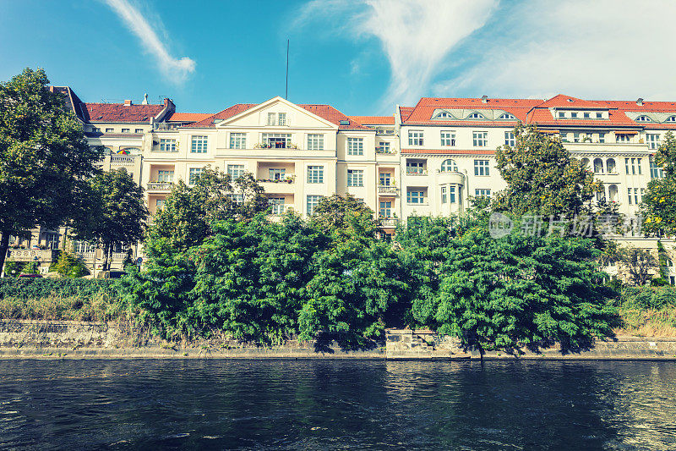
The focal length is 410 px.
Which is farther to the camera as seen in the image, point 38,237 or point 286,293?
point 38,237

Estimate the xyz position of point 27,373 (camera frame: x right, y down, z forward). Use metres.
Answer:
(-18.90, 9.00, 25.16)

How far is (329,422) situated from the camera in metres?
16.9

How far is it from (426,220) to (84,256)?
40.4 m

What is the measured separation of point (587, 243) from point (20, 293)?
45.6 metres

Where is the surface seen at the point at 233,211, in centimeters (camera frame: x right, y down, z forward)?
(-1024, -141, 4056)

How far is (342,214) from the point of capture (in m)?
42.6

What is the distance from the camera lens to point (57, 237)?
53531mm

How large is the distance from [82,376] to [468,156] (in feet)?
159

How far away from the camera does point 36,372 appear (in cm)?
2542

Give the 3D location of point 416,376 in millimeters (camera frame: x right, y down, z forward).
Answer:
(4819, 9273, 25484)

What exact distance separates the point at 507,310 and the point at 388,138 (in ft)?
112

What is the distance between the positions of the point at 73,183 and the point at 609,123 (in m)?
64.4

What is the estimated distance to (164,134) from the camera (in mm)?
57156

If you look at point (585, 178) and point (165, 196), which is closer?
point (585, 178)

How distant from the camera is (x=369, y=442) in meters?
14.8

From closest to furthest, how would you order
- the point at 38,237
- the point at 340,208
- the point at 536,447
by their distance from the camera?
the point at 536,447
the point at 340,208
the point at 38,237

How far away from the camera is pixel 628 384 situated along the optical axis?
23344 mm

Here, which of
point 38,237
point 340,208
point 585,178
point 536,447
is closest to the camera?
point 536,447

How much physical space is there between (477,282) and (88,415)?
24903 mm

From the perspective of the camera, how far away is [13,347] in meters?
31.1

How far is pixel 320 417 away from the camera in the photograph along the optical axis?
57.4ft

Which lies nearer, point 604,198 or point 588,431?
point 588,431
